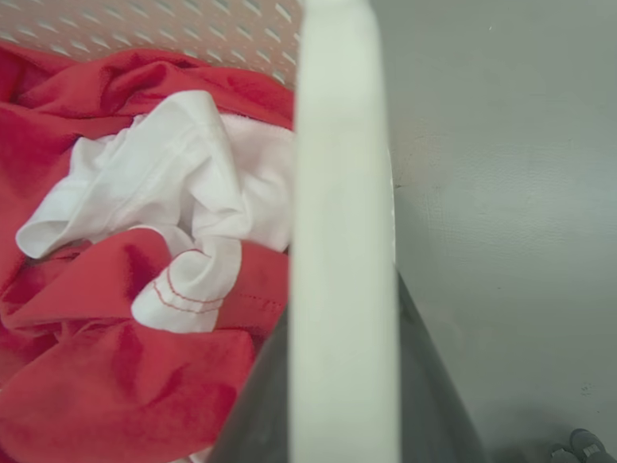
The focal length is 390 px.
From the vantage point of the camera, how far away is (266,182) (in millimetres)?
156

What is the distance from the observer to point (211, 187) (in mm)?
149

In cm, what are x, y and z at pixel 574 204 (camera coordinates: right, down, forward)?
(13.7, -1.5, 18.5)

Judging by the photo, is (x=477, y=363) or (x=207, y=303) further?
(x=477, y=363)

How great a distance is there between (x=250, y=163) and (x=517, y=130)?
142 mm

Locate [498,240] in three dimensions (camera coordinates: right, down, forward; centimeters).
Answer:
(10.9, 0.5, 21.3)

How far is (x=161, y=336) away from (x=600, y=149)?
214 mm

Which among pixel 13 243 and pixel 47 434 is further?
pixel 13 243

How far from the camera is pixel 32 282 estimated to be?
17.3cm

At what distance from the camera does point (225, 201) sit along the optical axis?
5.87 inches

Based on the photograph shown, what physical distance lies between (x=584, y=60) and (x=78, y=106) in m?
0.233

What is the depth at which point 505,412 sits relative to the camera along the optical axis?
0.194m

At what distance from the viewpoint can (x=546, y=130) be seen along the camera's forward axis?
0.187 metres

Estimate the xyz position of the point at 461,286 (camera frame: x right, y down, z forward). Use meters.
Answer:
(0.086, 0.031, 0.211)

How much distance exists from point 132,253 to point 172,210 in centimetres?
2.1

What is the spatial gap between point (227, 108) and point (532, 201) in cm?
16.0

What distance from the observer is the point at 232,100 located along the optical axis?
165mm

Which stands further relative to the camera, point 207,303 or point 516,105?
point 516,105

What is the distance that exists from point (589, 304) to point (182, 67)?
22.1 cm

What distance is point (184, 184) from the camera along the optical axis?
15.6cm

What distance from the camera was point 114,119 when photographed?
0.177 metres
